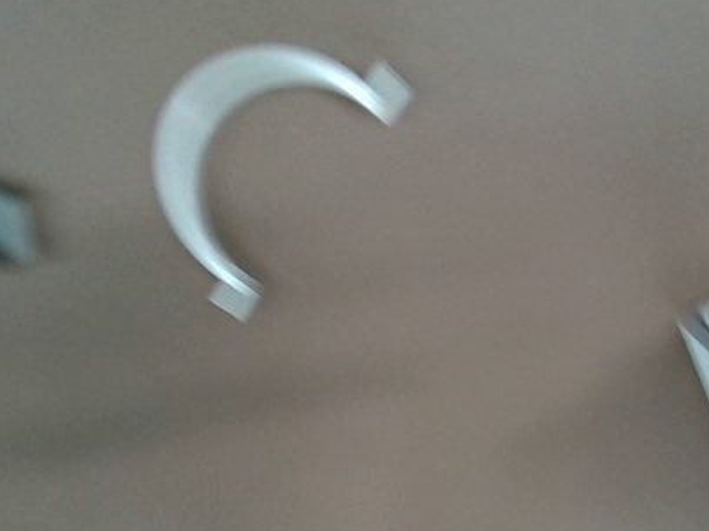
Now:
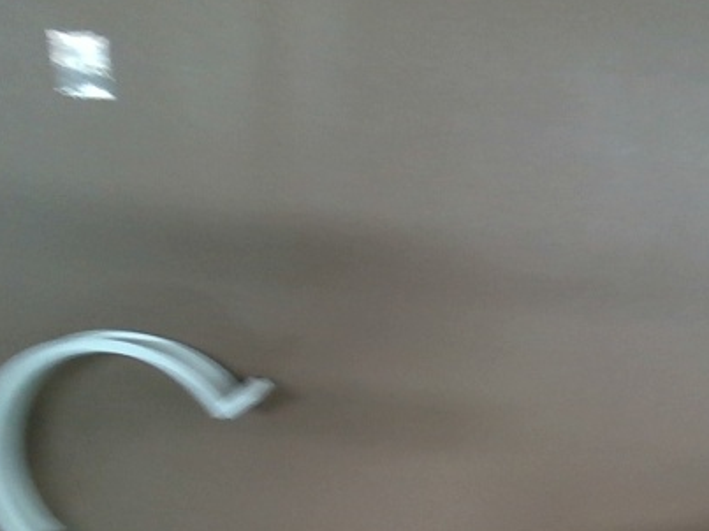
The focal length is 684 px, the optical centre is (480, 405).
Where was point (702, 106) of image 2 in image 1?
out of view
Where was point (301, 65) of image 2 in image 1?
out of view
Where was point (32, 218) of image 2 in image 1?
out of view
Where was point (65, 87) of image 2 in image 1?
out of view
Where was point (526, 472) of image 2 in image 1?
[648, 103]
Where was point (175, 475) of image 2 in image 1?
[345, 199]
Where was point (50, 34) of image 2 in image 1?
out of view
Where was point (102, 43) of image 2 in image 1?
out of view
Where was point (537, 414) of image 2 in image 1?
[647, 41]
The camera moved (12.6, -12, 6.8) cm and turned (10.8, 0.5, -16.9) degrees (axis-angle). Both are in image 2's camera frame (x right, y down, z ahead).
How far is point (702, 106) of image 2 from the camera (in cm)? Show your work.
Same point in image 1: out of view, so can't triangulate
Depth ≈ 37.2 cm
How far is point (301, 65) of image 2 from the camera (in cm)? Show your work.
Same point in image 1: out of view, so can't triangulate
Depth ≈ 35.9 cm
